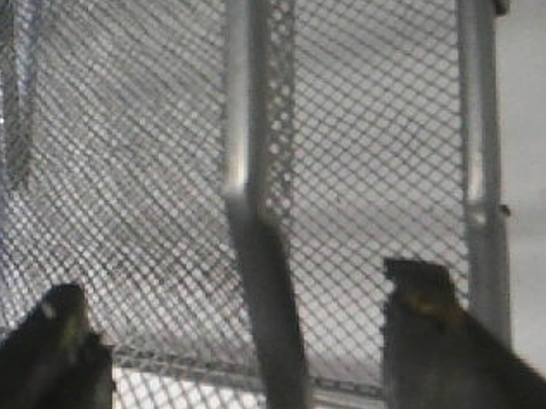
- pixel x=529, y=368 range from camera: 0.089 m
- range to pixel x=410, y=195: 0.242 m
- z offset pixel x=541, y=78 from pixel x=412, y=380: 0.120 m
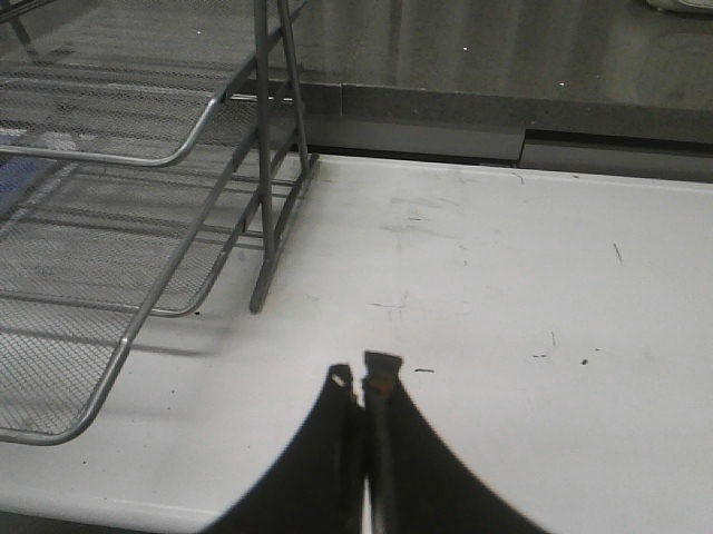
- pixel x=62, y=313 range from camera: 0.473 m
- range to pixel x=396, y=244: 0.566 m
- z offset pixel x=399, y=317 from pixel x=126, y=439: 0.103 m
